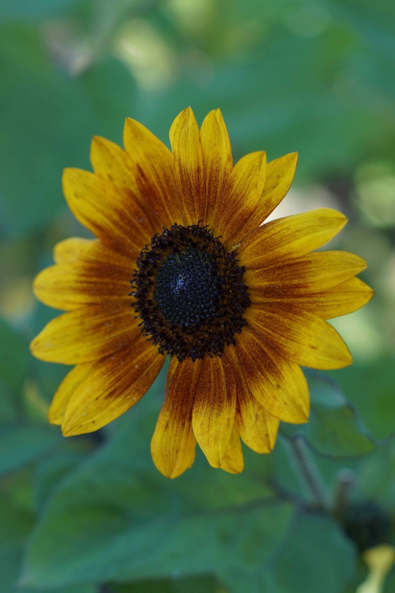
Operator: In this image, is the blurred stem at 310,472 over 700 millimetres away from the camera? (Y/N)
Robot: N.
Operator: Please tell me the depth of the sunflower as seen from the camera. (Unit: millimeters) Roughly is fine. Say it as you would aloud.
Robot: Three hundred twenty-four millimetres.
Operator: How much distance lies between the blurred stem at 310,472 and the sunflower at 194,294, point to point in millimeters? Roughly is fine. Say it as you would aloud.
Robot: Eighty-eight millimetres.
Operator: how far away is the yellow petal at 176,420 from pixel 343,273
(Unit: millimeters) Roughly is fine. Say it as you would aloud.
Robot: Seventy-six millimetres.
Operator: i need the depth for pixel 253,370
(Unit: millimeters) Roughly is fine. Say it as you would aloud.
Robot: Three hundred five millimetres.
